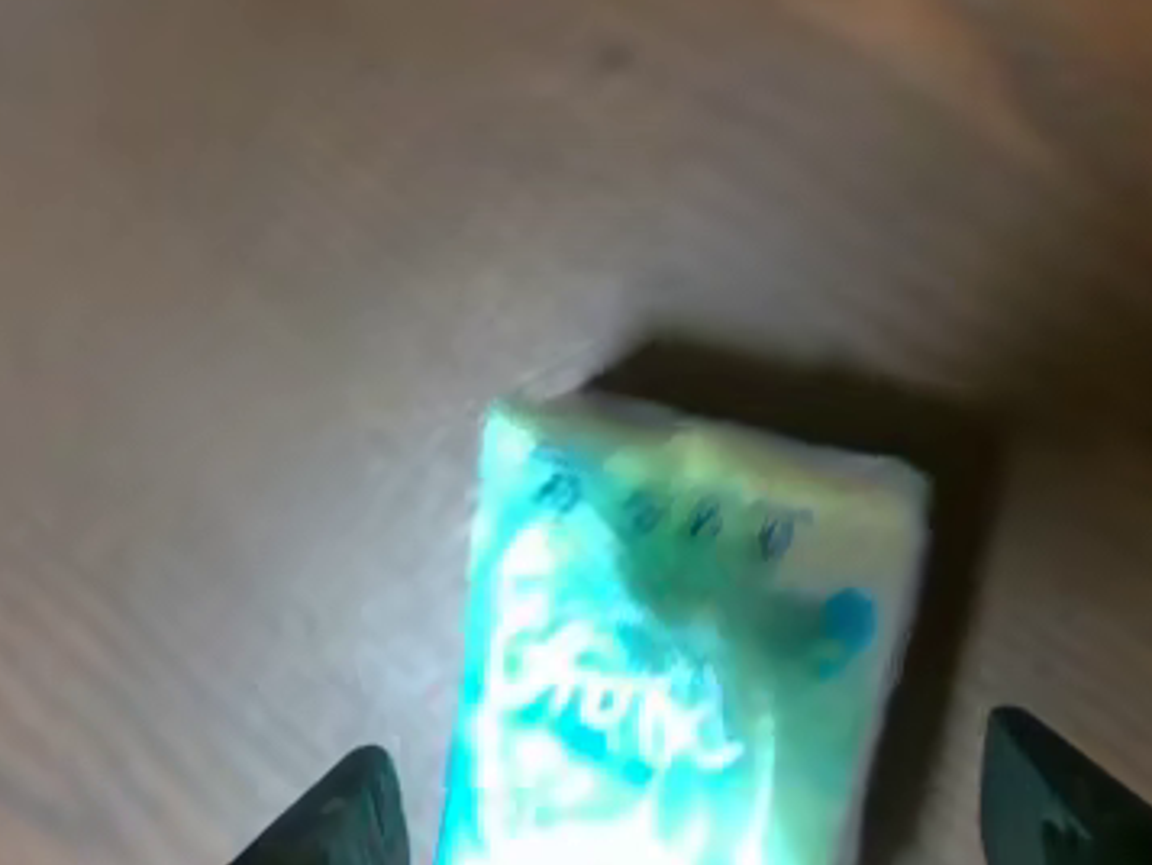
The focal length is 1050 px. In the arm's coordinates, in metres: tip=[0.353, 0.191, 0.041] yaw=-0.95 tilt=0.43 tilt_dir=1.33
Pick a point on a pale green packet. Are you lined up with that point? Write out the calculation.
Pale green packet: at (695, 550)
Where the gripper would land: (712, 738)
Error right in the picture ≈ -0.003 m
Error up in the picture ≈ 0.020 m
Picture right, in the arm's axes = (cos(yaw), sin(yaw)) = (cos(-0.95), sin(-0.95)) = (0.582, -0.813)
Picture up, in the arm's axes = (-sin(yaw), cos(yaw)) = (0.813, 0.582)
Move = error right × picture right + error up × picture up = -0.003 × (0.582, -0.813) + 0.020 × (0.813, 0.582) = (0.015, 0.014) m
New position = tip + move = (0.353, 0.191) + (0.015, 0.014) = (0.368, 0.205) m
Length of the move = √(0.015² + 0.014²) = 0.021 m
Lined up (within 0.02 m)? 0.021 ≥ 0.02, so no
